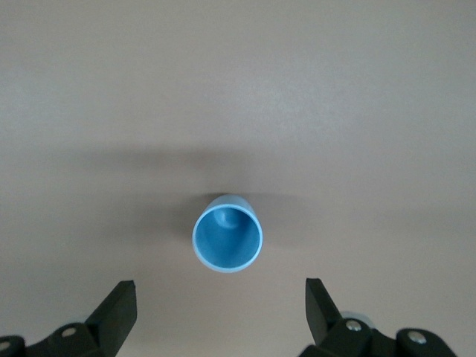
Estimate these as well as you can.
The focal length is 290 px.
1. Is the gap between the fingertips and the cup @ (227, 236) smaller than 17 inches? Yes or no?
yes
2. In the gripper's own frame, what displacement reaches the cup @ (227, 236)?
left: 0.2 inches, down: 1.7 inches, forward: 8.9 inches
